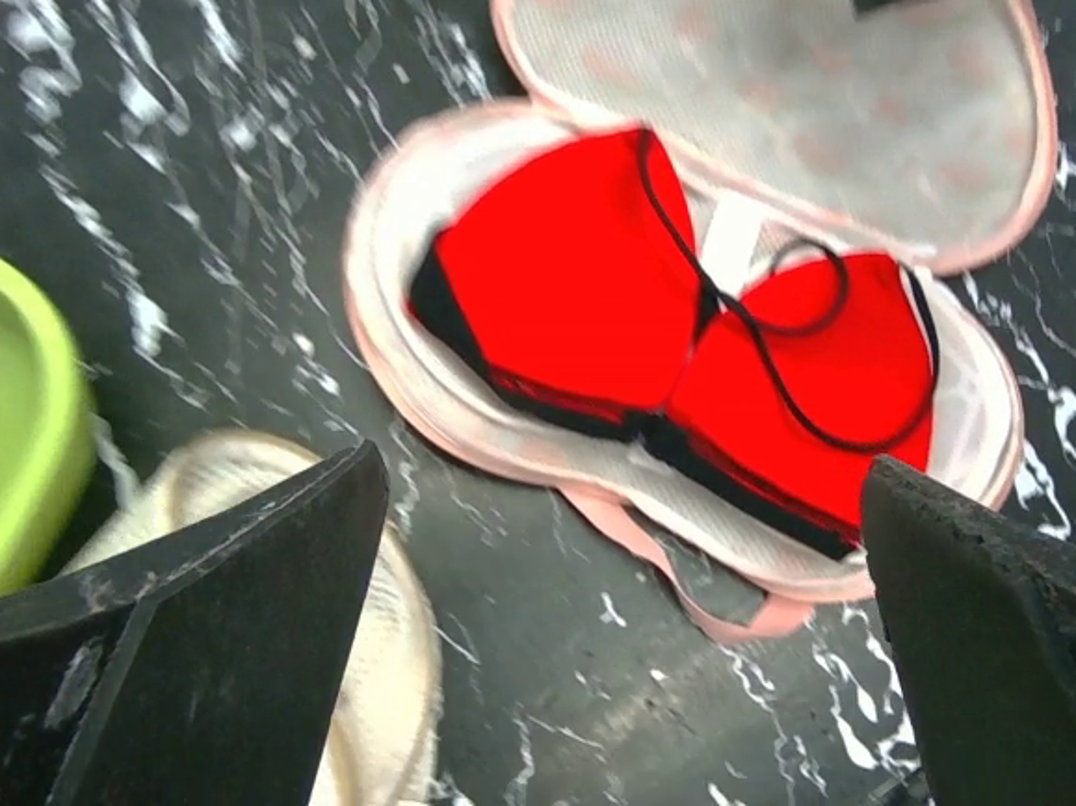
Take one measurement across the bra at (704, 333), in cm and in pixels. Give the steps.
Actual size ≈ 23.2 cm
Edges: (466, 208), (928, 451)
Size in pixels = √((928 − 466)² + (451 − 208)²) = 522 px
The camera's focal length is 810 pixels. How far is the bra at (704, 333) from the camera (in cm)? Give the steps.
Distance from the camera = focal length × actual size / size in pixels = 810 × 23.2 / 522 = 36.0 cm
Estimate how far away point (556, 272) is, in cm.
34.5
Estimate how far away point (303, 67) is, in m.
0.395
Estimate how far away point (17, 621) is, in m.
0.069
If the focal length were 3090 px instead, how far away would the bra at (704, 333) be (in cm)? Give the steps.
Distance from the camera = focal length × actual size / size in pixels = 3090 × 23.2 / 522 = 137.3 cm
